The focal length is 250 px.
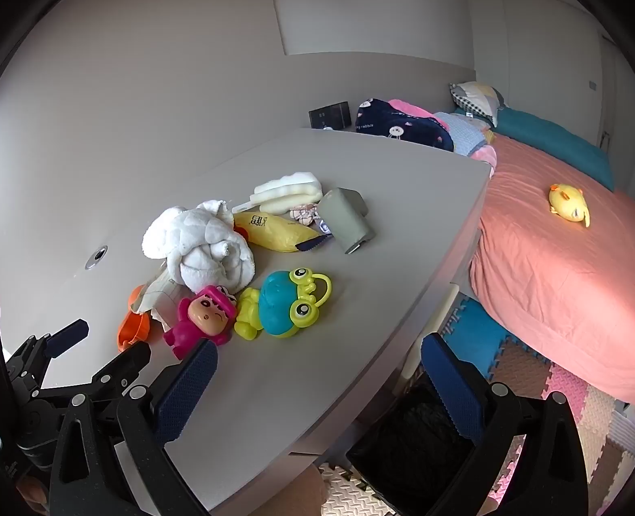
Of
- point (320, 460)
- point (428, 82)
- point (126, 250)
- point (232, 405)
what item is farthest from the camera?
point (428, 82)

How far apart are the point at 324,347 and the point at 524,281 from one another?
81.7cm

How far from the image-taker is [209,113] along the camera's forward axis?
432 mm

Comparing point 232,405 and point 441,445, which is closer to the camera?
point 232,405

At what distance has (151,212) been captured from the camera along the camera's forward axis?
0.399 m

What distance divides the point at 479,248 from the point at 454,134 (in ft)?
1.481

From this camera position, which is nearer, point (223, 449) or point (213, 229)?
point (223, 449)

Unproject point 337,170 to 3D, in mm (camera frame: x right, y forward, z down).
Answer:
(31, 366, -134)

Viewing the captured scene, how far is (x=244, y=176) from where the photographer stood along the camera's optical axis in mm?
412

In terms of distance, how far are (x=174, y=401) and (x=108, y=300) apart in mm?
289

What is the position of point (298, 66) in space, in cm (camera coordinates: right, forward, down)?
(-5.0, 51.7, -51.4)

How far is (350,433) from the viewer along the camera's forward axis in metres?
0.677

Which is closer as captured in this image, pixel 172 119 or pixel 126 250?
pixel 126 250

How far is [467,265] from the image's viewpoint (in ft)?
2.131

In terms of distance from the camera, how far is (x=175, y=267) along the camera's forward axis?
7.04 inches

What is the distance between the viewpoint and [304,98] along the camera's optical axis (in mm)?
584

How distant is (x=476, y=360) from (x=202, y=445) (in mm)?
990

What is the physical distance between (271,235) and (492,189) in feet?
2.966

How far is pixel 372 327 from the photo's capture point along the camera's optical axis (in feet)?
0.567

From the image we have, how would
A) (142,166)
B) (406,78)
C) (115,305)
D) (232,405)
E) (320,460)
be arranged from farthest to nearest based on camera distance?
(406,78) → (320,460) → (142,166) → (115,305) → (232,405)

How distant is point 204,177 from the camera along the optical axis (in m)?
0.462

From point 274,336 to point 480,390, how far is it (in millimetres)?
134

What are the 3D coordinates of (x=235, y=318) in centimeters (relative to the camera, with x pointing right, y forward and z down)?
(-6.3, 18.0, 4.6)
